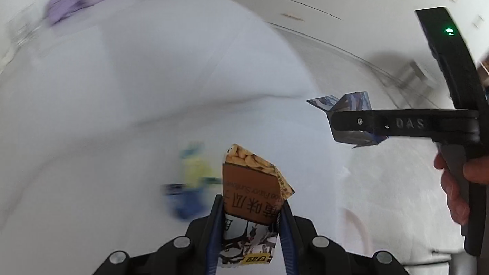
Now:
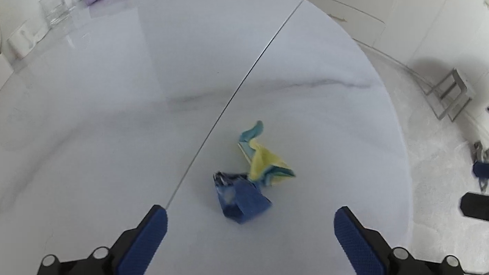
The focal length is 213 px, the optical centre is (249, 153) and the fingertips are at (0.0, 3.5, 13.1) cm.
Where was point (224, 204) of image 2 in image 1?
[178, 210]
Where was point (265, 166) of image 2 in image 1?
[200, 177]
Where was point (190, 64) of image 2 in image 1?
[148, 87]
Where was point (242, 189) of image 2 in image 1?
[189, 196]
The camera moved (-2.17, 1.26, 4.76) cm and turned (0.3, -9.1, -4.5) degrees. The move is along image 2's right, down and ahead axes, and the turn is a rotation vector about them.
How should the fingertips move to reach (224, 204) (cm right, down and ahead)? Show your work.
Same point in image 1: (178, 210)
Lens distortion: too large to triangulate
Depth by eye ≈ 15.1 cm
Right of the camera = (x - centre x) × depth / focal length = (224 - 249) × 15.1 / 213 = -1.8 cm
Down from the camera = (y - centre y) × depth / focal length = (204 - 153) × 15.1 / 213 = 3.6 cm
Offset = (right, down, depth) - fingertips = (-1.8, 3.6, 15.1) - (0.0, 3.5, 13.1) = (-1.8, 0.1, 2.0) cm
Between the fingers? no
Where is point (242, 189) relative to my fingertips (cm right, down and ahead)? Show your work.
Same point in image 1: (189, 196)
Lens distortion: too large to triangulate
Depth by eye ≈ 16.0 cm
Right of the camera = (x - centre x) × depth / focal length = (242 - 249) × 16.0 / 213 = -0.5 cm
Down from the camera = (y - centre y) × depth / focal length = (189 - 153) × 16.0 / 213 = 2.7 cm
Offset = (right, down, depth) - fingertips = (-0.5, 2.7, 16.0) - (0.0, 3.5, 13.1) = (-0.5, -0.8, 2.9) cm
Between the fingers? no
